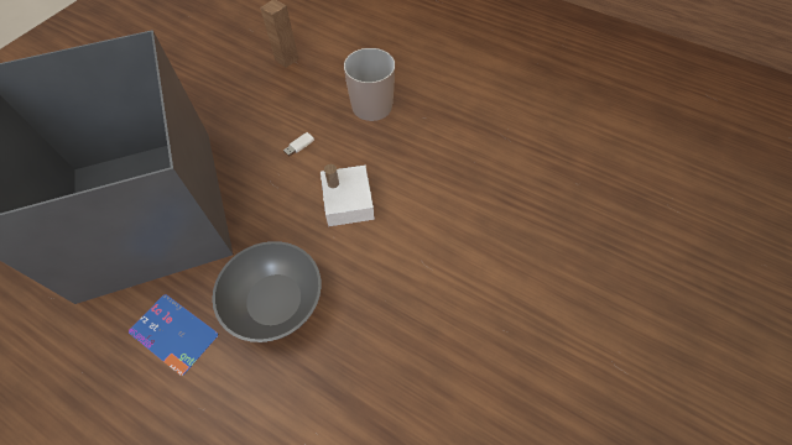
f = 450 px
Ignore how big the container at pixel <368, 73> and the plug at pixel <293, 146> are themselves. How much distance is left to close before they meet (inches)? 2.9
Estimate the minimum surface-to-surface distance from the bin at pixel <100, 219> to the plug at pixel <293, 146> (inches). 3.7
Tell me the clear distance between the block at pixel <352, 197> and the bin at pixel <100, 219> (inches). 4.7
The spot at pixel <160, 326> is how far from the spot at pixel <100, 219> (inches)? 5.7
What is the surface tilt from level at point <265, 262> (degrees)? 47
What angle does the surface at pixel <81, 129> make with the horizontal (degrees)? 90
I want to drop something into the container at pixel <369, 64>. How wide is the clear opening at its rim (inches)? 2.6
